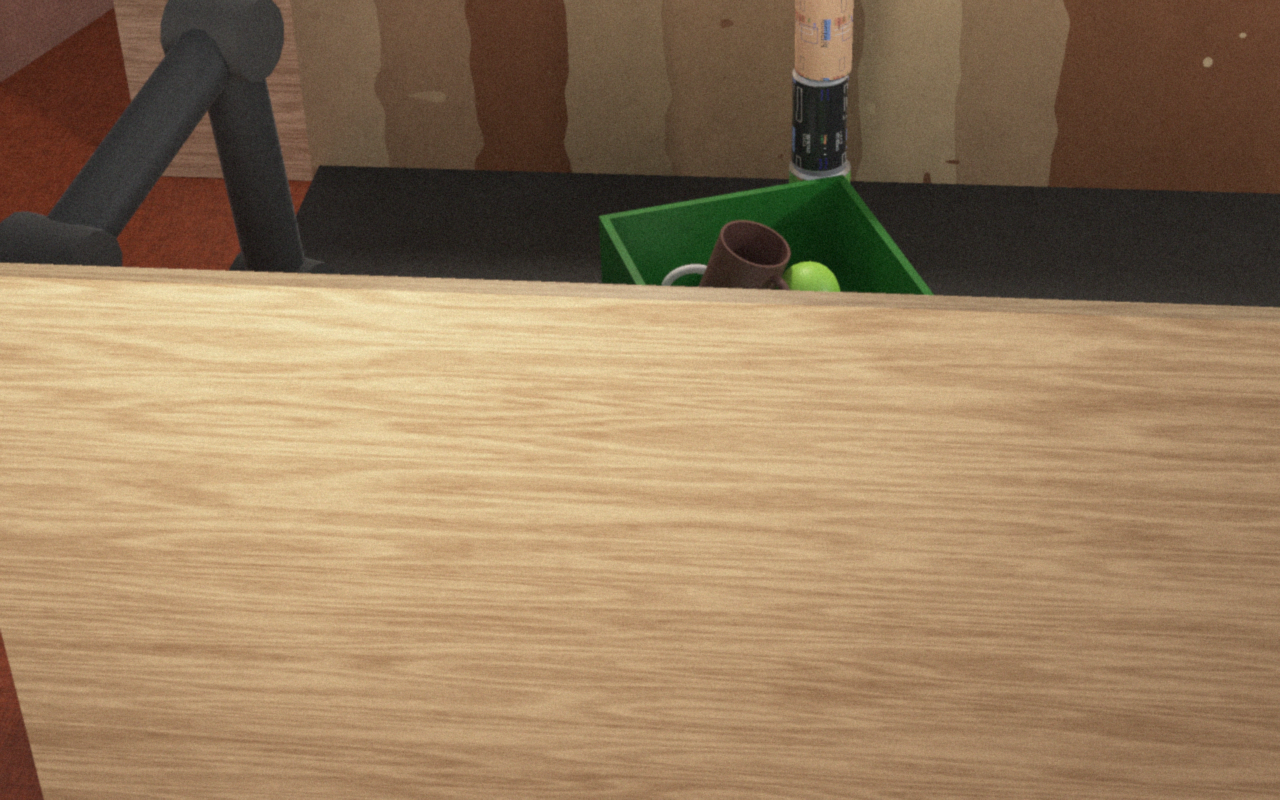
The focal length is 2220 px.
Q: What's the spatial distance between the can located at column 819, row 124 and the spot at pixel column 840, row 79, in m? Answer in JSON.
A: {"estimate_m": 0.06}
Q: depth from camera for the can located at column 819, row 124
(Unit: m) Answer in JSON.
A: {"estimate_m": 2.61}
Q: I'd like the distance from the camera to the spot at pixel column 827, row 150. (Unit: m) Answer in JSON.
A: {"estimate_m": 2.63}
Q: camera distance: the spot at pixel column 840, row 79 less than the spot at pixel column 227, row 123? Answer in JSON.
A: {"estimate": false}
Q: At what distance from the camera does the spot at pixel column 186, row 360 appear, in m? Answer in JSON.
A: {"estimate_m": 1.75}
